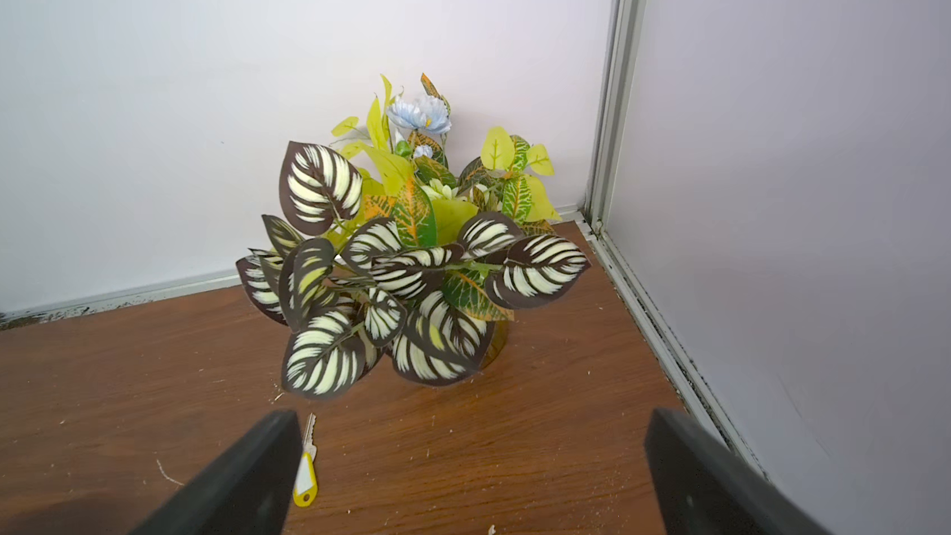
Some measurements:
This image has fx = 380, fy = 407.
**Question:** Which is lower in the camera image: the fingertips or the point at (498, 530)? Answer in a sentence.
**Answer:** The point at (498, 530) is lower in the camera image.

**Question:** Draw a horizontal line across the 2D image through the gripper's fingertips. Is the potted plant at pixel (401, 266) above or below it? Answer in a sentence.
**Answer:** The potted plant at pixel (401, 266) appears above the gripper's fingertips in the 2D image.

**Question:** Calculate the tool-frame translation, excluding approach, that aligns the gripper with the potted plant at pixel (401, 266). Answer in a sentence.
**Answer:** The gripper should go 4 centimetres left and 4 centimetres down.

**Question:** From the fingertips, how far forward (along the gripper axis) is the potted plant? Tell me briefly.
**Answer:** 13 centimetres ahead.

